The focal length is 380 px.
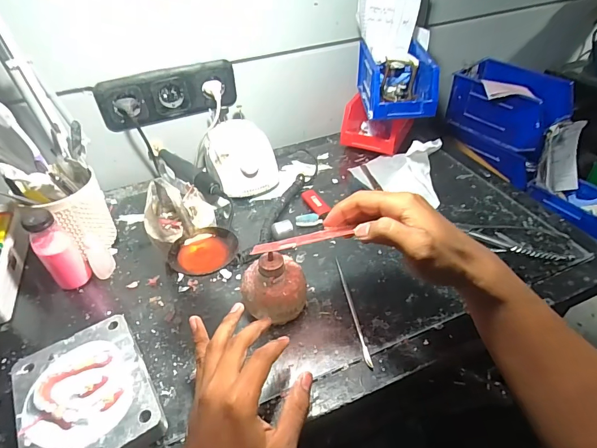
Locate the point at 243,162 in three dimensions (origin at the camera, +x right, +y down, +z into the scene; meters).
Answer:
(-0.088, -0.098, 0.598)

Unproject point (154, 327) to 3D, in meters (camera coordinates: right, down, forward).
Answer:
(-0.169, 0.122, 0.442)

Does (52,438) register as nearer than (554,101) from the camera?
Yes

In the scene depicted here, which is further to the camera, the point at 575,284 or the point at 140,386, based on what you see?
the point at 575,284

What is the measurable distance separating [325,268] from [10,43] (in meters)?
0.47

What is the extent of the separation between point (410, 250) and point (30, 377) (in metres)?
0.38

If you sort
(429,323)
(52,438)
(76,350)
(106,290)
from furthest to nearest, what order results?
(106,290) > (429,323) > (76,350) > (52,438)

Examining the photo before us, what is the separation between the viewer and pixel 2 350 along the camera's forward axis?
0.42m

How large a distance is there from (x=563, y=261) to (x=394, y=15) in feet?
1.51

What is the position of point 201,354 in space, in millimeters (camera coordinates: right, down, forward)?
(-90, 122, 350)

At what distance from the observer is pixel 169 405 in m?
0.38

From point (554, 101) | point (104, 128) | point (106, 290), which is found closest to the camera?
point (106, 290)

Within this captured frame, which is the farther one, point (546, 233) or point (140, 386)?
point (546, 233)

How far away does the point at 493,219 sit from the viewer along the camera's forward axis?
0.56 metres

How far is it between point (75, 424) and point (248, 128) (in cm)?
47.6

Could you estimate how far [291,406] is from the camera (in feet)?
1.05

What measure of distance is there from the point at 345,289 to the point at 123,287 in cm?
28.6

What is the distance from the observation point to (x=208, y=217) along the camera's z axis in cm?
49.5

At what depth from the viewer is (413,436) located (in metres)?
0.59

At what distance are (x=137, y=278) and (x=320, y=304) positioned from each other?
0.802 ft

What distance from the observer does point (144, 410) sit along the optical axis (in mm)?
338

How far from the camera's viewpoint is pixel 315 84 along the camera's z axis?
738 mm

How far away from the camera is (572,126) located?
728 mm
